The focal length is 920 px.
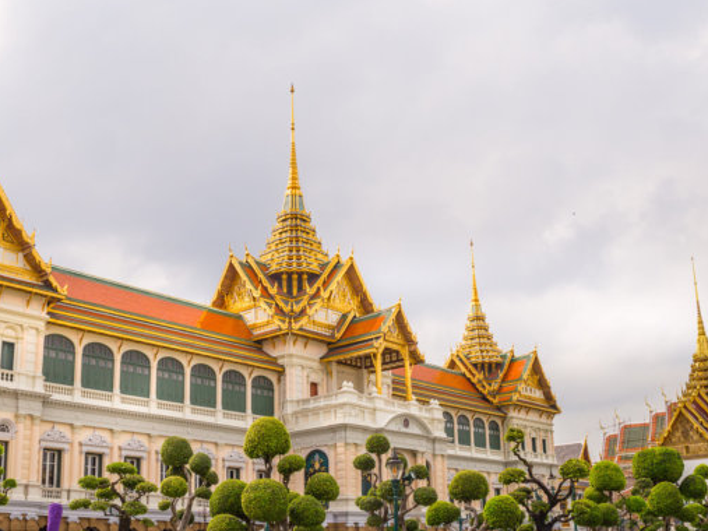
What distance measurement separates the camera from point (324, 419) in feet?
136

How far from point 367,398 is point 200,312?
29.3ft

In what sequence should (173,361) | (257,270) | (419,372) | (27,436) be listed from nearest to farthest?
(27,436), (173,361), (257,270), (419,372)

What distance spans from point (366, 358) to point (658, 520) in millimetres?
15388

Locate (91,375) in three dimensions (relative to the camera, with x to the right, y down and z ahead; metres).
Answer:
(-10.30, 4.30, 35.86)

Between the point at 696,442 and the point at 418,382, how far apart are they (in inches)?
955

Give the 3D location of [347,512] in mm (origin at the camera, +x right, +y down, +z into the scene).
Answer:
(-308, 10605, 39594)

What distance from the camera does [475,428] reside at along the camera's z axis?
56791mm

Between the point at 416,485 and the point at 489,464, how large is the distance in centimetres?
1276

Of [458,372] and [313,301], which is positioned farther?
[458,372]

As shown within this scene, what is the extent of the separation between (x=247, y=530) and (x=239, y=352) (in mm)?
18529

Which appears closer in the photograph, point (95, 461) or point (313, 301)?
point (95, 461)

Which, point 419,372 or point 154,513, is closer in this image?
point 154,513

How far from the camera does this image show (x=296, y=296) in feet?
150

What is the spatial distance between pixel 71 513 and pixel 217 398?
9423 mm

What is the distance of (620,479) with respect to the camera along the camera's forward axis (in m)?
31.0

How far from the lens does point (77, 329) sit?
35559 mm

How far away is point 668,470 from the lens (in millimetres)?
35039

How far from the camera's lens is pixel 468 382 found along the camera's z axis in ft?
199

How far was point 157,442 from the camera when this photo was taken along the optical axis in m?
37.2

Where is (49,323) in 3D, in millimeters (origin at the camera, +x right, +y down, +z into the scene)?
(-11539, 2199, 34631)

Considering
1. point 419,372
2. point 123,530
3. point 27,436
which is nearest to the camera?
point 123,530

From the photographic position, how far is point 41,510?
3146cm
